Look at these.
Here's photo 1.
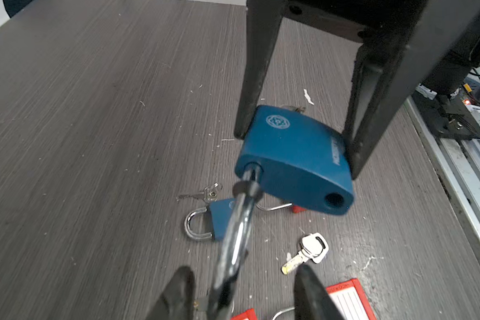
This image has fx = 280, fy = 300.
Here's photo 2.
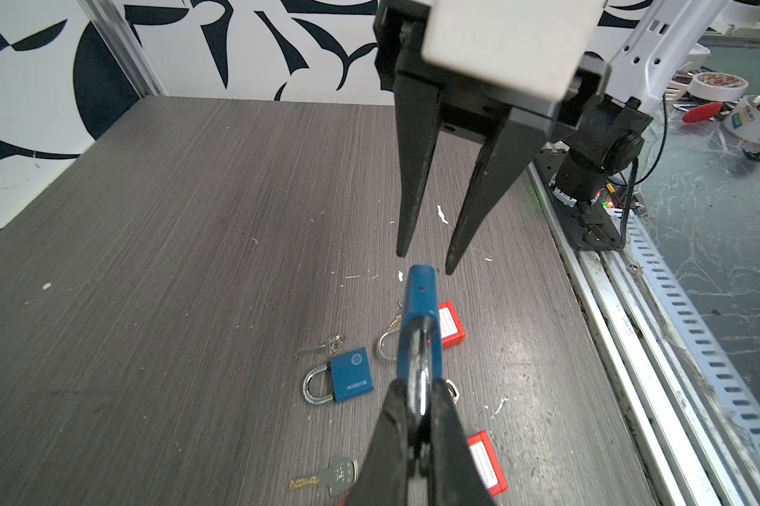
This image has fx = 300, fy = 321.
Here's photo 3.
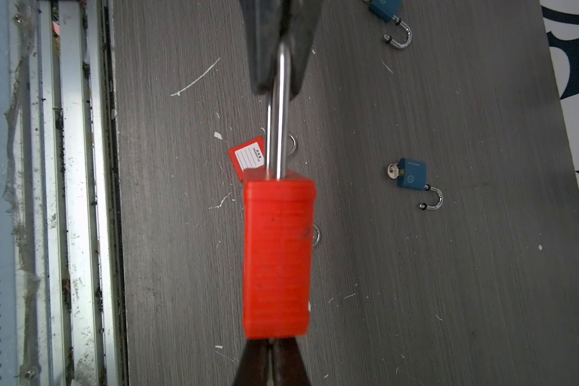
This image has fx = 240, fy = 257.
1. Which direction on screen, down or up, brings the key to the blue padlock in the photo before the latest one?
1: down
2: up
2: up
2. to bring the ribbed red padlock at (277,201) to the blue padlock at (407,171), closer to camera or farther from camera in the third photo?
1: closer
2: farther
2: farther
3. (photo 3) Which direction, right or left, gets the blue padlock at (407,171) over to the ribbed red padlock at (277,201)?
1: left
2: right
1: left
